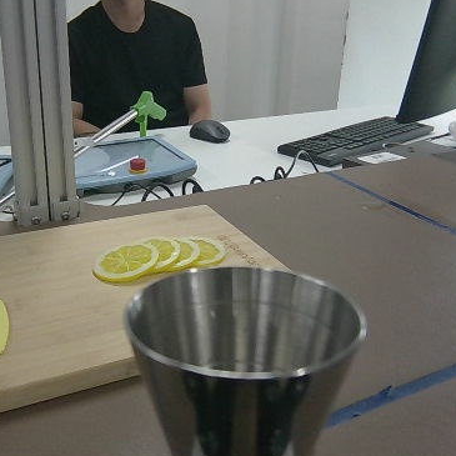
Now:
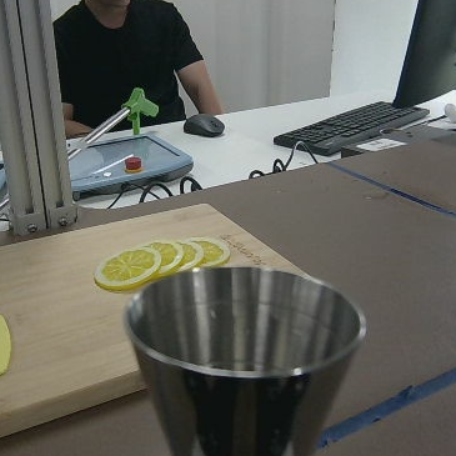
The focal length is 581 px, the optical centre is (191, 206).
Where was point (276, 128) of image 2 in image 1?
[281, 137]
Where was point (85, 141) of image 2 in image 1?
[92, 140]
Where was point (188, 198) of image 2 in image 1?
[188, 199]
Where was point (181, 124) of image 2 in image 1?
[188, 128]
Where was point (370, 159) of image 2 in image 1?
[370, 171]
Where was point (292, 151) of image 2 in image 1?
[294, 160]
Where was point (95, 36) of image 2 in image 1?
[108, 39]
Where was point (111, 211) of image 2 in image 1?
[114, 208]
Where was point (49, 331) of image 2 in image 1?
[46, 317]
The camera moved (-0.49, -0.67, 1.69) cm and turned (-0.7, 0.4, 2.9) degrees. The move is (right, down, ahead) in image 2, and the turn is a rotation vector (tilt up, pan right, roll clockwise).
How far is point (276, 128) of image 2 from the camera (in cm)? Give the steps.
Same point in image 1: (281, 137)
Lens distortion: small
Corrected for the turn = (281, 137) rotated by (0.7, -0.4, -2.9) degrees = (273, 126)
Shift in x = 273 − 276 = -3 px, too small to triangulate
Depth by eye ≈ 138.7 cm
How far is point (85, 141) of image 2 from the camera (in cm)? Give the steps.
Same point in image 1: (92, 140)
Lens distortion: small
Corrected for the turn = (92, 140) rotated by (0.7, -0.4, -2.9) degrees = (84, 138)
Shift in y = 138 − 141 = -3 px, too small to triangulate
Depth by eye ≈ 108.5 cm
